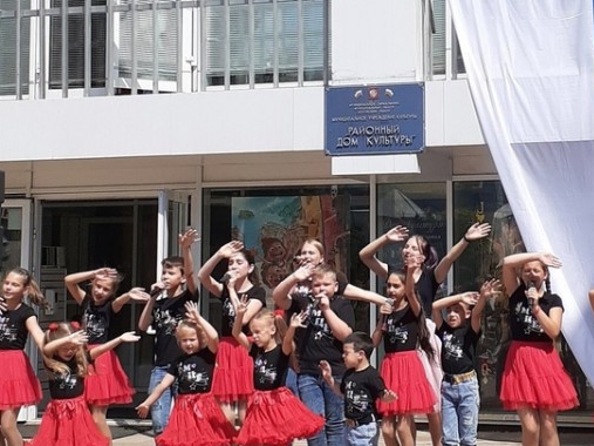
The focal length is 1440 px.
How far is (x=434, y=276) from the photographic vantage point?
10128 millimetres

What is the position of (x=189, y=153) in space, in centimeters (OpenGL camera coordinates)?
(-93, 61, -1257)

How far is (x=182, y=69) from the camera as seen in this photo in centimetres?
1316

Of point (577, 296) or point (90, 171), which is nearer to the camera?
point (577, 296)

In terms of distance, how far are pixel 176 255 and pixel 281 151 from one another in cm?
162

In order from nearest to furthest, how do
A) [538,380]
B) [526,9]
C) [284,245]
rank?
[538,380], [526,9], [284,245]

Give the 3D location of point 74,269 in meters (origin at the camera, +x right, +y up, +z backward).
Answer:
(-2.15, -0.44, -14.30)

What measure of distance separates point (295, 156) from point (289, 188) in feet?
1.94

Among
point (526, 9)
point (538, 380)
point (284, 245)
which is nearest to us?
point (538, 380)

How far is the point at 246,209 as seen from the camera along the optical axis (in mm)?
13643

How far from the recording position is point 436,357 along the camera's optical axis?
965 centimetres

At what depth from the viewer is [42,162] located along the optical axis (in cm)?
1389

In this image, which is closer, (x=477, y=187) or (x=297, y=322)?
(x=297, y=322)

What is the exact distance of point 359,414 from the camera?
29.7ft

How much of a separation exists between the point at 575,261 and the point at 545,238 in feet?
0.92

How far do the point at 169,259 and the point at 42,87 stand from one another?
3486 millimetres

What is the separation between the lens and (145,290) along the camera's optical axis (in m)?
11.8

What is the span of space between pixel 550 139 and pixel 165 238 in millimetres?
4077

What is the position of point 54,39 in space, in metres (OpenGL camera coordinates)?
(-2.33, 1.77, -13.99)

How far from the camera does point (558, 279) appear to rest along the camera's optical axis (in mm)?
10598

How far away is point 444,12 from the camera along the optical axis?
1229cm

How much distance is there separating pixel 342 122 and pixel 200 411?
11.2ft

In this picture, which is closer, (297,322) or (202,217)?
(297,322)
